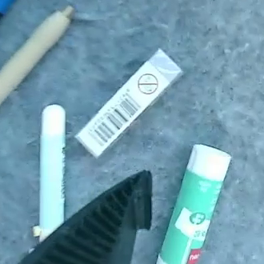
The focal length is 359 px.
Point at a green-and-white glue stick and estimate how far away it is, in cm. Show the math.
Position in the image: (189, 230)
Edge pixels: (169, 221), (206, 233)
Size in the image = √((206 − 169)² + (233 − 221)²) = 39 px
Actual size ≈ 1.9 cm
Distance = focal length × actual size / size in the image = 359 × 1.9 / 39 = 17.5 cm
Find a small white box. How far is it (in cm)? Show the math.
Position in the image: (128, 104)
Edge pixels: (86, 148), (171, 59)
Size in the image = √((171 − 86)² + (148 − 59)²) = 123 px
Actual size ≈ 6.0 cm
Distance = focal length × actual size / size in the image = 359 × 6.0 / 123 = 17.5 cm
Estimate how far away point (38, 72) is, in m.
0.190
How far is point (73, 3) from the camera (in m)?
0.189
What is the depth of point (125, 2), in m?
0.188
